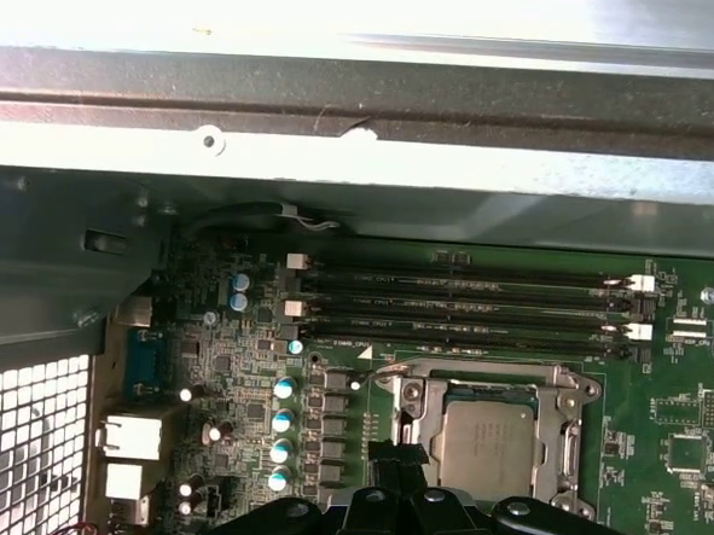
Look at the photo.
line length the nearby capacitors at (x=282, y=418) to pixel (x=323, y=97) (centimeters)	16.9
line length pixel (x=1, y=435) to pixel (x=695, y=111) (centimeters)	19.1
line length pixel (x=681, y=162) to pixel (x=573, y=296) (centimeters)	15.4
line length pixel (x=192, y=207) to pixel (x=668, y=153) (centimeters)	14.2
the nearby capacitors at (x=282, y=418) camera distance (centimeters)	21.0
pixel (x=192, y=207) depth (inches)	6.6
